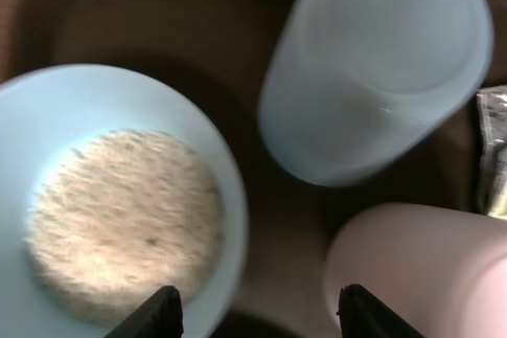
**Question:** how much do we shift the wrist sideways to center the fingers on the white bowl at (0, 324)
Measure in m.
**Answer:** 0.101 metres to the left, more or less.

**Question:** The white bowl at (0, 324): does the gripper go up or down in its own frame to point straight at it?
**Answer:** Shift down.

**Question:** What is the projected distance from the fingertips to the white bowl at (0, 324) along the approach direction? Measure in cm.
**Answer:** 2.2 centimetres ahead.

